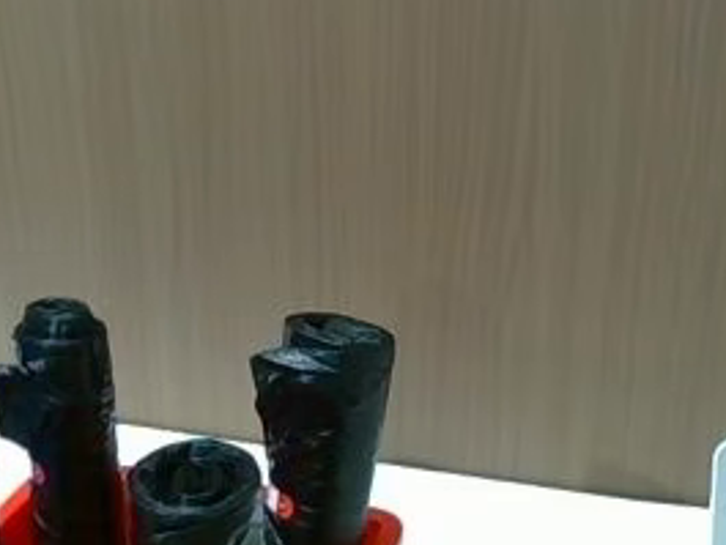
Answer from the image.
Camera-to-spot at <267, 206> range?
1. 63.0 centimetres
2. 29.0 centimetres
3. 297.3 centimetres
4. 136.9 centimetres

1. 63.0 centimetres

Camera-to-spot at <513, 256> range?
1. 60.5 centimetres
2. 13.8 centimetres
3. 28.8 centimetres

1. 60.5 centimetres

Camera-to-spot at <280, 119> range?
1. 127.9 centimetres
2. 562.0 centimetres
3. 268.1 centimetres
4. 61.0 centimetres

4. 61.0 centimetres

Camera-to-spot at <91, 527> range?
1. 79.5 centimetres
2. 27.9 centimetres
3. 47.1 centimetres
4. 16.5 centimetres

3. 47.1 centimetres

